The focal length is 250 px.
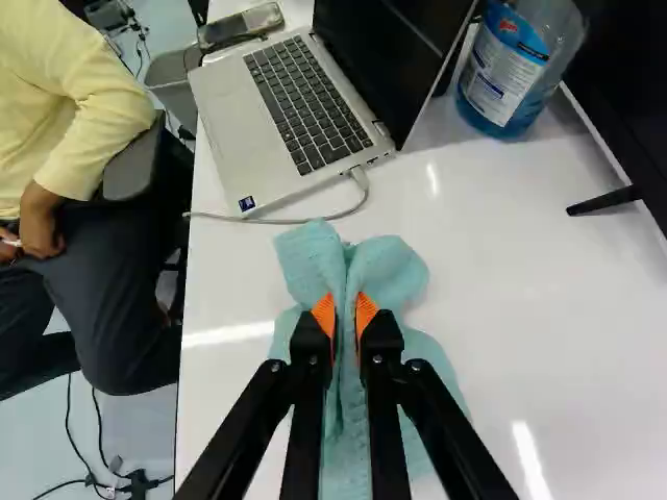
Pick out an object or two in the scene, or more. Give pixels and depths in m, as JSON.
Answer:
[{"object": "green towel", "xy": [392, 270], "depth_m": 0.225}, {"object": "laptop", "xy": [231, 122], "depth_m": 0.359}, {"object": "white table", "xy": [542, 302], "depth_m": 0.247}]

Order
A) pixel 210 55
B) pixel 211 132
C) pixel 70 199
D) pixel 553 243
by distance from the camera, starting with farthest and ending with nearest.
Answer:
1. pixel 70 199
2. pixel 210 55
3. pixel 211 132
4. pixel 553 243

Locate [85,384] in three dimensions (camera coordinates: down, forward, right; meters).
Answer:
(0.543, 1.036, -1.108)

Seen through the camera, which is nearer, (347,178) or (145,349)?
(347,178)

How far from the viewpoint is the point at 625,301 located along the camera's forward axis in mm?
239

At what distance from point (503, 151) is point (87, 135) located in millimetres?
668

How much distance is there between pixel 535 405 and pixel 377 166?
0.301m

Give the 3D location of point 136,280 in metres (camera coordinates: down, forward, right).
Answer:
(0.046, 0.526, -0.442)

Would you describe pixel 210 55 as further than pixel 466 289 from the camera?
Yes

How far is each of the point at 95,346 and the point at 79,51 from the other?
0.520m

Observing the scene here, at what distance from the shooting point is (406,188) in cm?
31.0

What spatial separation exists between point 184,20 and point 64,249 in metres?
2.539

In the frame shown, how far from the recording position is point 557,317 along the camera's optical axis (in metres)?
0.240

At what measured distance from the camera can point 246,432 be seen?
94mm

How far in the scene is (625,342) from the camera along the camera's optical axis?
0.740 ft

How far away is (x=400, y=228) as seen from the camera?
0.291 m

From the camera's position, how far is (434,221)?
29.0cm

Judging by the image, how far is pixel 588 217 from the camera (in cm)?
27.5
